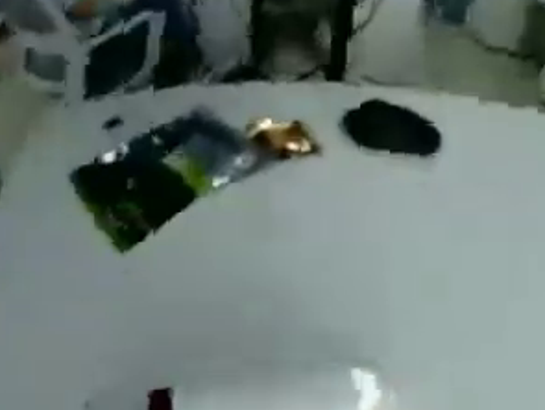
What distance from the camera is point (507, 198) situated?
0.35 meters

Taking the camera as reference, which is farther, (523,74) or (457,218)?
(523,74)

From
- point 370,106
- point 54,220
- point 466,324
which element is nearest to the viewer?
point 466,324

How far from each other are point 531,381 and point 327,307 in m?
0.16

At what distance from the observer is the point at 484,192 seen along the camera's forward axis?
34.8 cm

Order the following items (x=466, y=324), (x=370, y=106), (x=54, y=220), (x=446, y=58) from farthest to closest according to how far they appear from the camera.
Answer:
(x=446, y=58), (x=370, y=106), (x=54, y=220), (x=466, y=324)

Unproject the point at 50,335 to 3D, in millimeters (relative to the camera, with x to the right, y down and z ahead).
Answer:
(-152, 77, 222)

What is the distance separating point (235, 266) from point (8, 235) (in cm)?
20.5

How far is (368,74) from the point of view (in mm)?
1952

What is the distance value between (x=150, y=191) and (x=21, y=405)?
19.2cm

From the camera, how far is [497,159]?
39.4cm

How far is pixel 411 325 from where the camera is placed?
0.791ft

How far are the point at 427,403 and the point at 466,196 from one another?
0.21 m

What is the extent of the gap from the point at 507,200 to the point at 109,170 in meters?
0.38

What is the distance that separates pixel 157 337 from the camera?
0.746 ft

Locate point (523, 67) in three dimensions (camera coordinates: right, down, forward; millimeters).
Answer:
(2023, -1293, 2686)

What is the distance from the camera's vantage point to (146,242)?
0.28 m

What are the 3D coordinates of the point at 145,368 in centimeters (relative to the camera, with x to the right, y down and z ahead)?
(-7.9, 9.4, 21.2)

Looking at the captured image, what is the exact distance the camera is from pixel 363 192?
329 millimetres

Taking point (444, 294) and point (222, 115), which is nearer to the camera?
point (444, 294)

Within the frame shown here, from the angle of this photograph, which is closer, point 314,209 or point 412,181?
point 314,209

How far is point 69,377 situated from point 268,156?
0.24 m

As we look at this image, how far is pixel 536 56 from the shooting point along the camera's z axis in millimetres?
2622
